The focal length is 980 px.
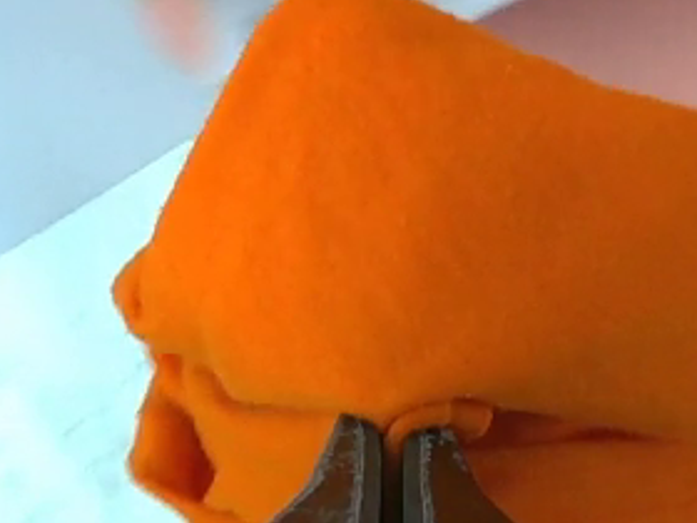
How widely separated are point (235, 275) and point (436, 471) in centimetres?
4.9

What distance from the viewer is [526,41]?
0.560 meters

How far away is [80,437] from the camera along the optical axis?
2.074 ft

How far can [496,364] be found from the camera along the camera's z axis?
13.4 centimetres

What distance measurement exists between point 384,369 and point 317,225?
0.96 inches

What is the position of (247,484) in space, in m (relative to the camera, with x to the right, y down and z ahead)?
(-0.017, 0.037, 0.163)

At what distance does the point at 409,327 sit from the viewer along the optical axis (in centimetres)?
13.5

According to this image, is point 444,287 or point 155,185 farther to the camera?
point 155,185

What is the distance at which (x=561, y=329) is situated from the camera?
0.447 ft

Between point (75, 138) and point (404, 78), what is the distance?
54.8 centimetres

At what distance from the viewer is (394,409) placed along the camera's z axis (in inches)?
5.24

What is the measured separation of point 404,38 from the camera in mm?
153

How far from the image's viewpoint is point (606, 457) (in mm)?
145

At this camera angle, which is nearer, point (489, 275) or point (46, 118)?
point (489, 275)

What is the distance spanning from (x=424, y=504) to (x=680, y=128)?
0.076 metres

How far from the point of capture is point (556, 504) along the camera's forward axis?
5.59 inches

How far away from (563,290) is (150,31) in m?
0.519

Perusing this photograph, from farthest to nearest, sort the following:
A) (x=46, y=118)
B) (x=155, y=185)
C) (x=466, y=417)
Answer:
1. (x=155, y=185)
2. (x=46, y=118)
3. (x=466, y=417)

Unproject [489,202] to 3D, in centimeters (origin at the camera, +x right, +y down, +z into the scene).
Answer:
(2.1, -0.8, 14.1)

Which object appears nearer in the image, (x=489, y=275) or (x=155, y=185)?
(x=489, y=275)

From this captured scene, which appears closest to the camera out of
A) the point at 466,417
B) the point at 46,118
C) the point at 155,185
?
the point at 466,417

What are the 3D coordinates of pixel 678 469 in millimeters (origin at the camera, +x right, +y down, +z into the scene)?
(51, 32, 146)
